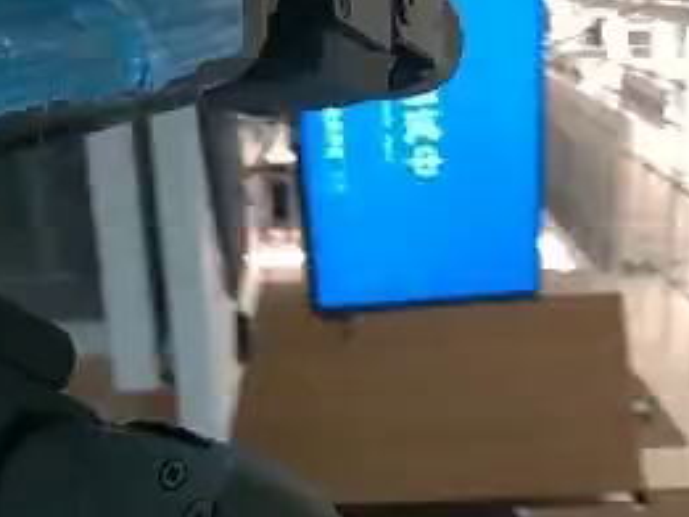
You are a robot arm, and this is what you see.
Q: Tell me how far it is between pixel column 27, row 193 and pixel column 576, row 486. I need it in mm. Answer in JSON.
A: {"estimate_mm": 2744}
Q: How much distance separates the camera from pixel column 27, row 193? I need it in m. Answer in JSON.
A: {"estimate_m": 1.610}
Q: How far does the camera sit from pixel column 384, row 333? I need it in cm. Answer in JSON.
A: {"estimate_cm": 437.2}
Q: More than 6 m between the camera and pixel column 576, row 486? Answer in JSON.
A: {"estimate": false}
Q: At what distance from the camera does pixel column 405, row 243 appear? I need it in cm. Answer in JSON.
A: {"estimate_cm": 152.3}
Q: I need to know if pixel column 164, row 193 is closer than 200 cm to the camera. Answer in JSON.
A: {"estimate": true}
